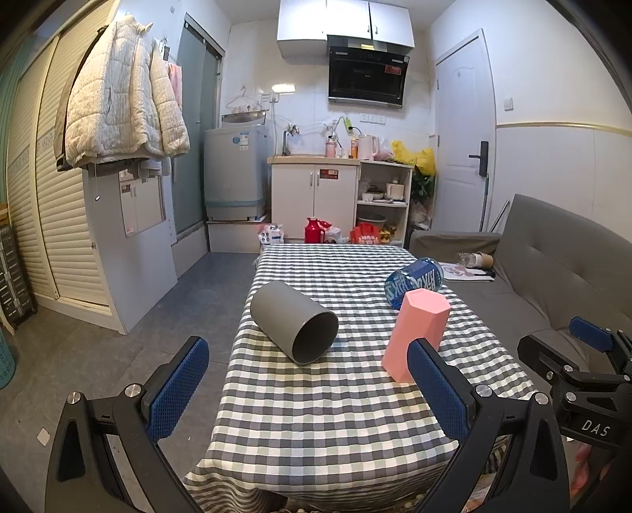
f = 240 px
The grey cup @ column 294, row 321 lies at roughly 25 cm from the camera.
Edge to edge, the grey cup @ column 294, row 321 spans 7 cm.
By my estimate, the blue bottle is 35 cm from the camera.
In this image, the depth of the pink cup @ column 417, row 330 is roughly 22 cm.
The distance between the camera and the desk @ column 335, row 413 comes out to 21 cm.
